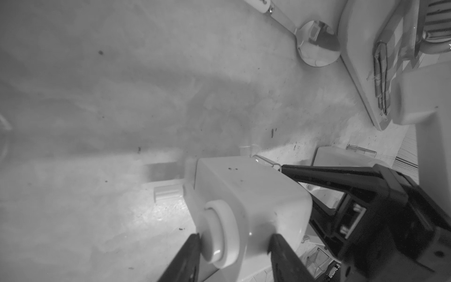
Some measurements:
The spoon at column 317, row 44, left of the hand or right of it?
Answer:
Right
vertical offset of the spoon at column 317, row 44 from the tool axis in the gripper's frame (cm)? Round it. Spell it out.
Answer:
Up by ten centimetres
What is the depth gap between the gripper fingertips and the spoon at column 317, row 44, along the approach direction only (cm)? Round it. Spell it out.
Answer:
Twelve centimetres
